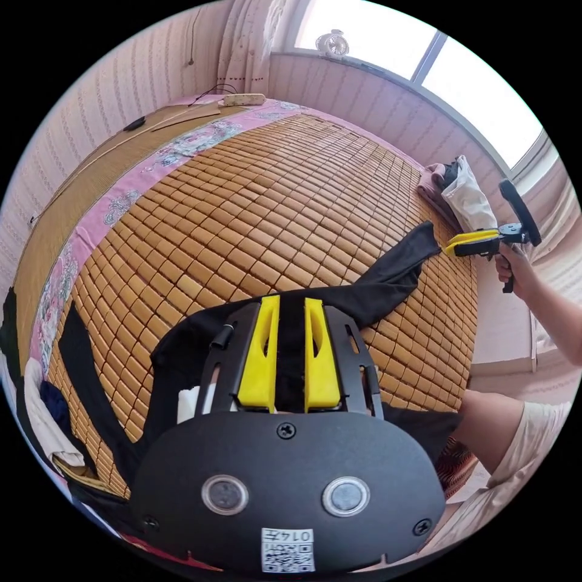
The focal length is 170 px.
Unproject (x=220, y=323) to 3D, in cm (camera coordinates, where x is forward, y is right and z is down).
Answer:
(20.4, -9.3, 3.3)

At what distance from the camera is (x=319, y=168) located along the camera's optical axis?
0.350m

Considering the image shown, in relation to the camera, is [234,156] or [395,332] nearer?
[395,332]

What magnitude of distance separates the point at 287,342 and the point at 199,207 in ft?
0.939

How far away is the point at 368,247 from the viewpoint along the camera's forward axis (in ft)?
0.974

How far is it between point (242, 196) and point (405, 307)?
368 millimetres

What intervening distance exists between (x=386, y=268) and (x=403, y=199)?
0.950 feet

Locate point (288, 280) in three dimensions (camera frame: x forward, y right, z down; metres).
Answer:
(0.250, -0.008, -0.025)

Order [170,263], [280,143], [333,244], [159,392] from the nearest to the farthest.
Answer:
[159,392] < [170,263] < [333,244] < [280,143]

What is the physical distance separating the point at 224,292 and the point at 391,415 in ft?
1.045

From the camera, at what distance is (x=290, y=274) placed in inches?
9.97

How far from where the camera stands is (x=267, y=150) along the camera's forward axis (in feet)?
1.144

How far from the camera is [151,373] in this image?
0.176 m

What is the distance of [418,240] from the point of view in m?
0.326

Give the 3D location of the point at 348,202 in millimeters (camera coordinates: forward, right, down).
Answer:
(328, 121, -208)

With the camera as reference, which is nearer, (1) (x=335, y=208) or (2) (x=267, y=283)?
(2) (x=267, y=283)

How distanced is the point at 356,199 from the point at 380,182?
5.88 inches

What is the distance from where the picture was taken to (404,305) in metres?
0.271

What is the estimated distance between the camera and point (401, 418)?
0.202 m

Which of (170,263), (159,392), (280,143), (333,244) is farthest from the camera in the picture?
(280,143)

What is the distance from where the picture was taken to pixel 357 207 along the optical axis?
1.072 feet

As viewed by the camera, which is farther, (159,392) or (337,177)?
(337,177)

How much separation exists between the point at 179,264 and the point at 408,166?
87.1cm
